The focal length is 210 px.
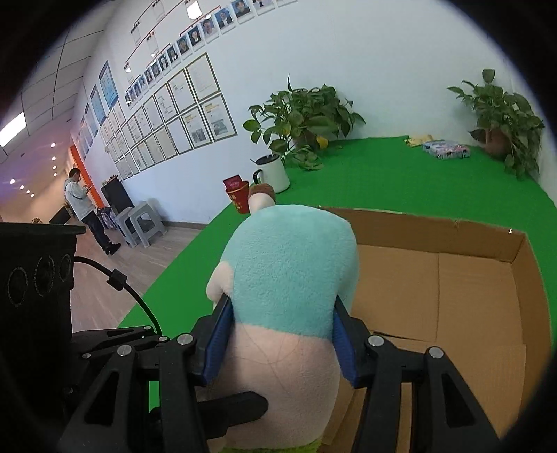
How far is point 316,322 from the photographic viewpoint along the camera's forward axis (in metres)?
0.097

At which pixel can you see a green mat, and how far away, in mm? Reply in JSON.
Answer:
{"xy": [383, 174], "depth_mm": 537}

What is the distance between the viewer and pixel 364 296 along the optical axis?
0.894 feet

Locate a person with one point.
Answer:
(84,209)

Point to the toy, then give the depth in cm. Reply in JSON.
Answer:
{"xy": [289, 279], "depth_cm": 10.2}

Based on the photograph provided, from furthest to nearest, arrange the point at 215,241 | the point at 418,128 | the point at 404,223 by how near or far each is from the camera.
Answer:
the point at 418,128
the point at 215,241
the point at 404,223

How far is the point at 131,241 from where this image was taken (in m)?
2.098

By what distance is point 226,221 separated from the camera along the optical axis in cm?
57.6

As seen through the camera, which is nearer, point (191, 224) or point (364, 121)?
point (364, 121)

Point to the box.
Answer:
(522, 279)

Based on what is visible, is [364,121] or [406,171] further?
[364,121]

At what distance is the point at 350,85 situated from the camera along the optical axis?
711mm

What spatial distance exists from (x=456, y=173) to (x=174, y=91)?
63.75 inches

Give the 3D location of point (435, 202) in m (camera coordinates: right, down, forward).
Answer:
(0.346, -0.085, 0.383)

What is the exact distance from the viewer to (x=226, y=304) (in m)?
0.102

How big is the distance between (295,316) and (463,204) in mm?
490

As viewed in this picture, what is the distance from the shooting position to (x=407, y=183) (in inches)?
18.57

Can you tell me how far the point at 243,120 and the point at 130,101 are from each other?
129.1 centimetres

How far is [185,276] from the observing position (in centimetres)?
43.6

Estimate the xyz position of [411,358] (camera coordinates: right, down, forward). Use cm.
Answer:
(5.2, 4.7, 6.5)

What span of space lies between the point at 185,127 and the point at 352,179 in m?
1.294
